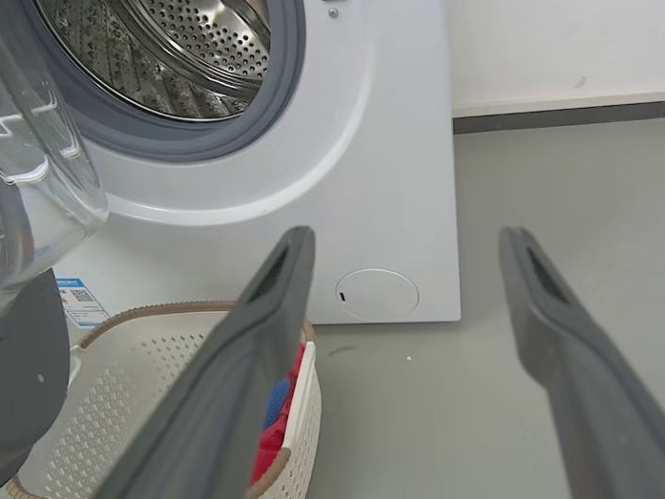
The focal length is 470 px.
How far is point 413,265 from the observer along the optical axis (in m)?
0.61

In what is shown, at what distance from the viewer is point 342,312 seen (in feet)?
2.27

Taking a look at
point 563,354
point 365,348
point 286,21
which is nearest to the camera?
point 563,354

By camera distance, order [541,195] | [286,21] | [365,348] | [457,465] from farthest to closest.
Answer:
[541,195] → [365,348] → [457,465] → [286,21]

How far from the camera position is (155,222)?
2.048 feet

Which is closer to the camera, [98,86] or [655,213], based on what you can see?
[98,86]

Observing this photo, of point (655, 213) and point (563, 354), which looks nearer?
point (563, 354)

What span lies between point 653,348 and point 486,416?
0.25m

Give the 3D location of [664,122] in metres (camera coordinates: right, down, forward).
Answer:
(0.753, -0.287, 0.961)

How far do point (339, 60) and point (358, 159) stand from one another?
0.10 metres

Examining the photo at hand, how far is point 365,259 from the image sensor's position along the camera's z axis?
60.9 cm

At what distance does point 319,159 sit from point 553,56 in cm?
70.1

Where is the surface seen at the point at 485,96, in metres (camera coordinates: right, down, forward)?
(0.346, -0.349, 1.024)

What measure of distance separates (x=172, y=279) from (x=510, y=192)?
24.85 inches

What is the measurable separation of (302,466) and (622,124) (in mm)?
988

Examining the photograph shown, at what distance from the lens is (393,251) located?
0.59m

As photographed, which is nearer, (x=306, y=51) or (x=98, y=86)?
(x=306, y=51)

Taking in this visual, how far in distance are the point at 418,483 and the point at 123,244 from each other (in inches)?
18.80

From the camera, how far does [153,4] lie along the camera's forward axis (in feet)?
2.73

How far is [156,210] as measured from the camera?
626 millimetres

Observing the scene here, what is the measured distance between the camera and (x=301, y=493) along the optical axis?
1.728ft

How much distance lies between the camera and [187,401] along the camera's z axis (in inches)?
2.95

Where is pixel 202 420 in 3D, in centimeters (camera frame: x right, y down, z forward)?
(-1.8, 2.4, 7.3)
